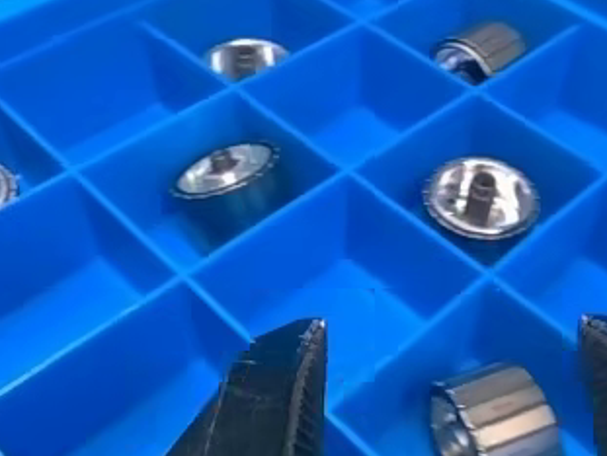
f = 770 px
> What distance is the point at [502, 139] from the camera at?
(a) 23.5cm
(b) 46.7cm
a
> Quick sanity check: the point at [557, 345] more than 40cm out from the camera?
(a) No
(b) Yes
a
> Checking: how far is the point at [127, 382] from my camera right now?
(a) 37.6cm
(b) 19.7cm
b
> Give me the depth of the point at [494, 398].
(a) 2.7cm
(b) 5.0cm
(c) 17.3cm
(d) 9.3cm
c
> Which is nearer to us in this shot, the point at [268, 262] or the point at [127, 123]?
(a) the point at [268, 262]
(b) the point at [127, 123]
a
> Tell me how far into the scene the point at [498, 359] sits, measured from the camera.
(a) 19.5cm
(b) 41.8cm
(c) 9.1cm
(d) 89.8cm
a
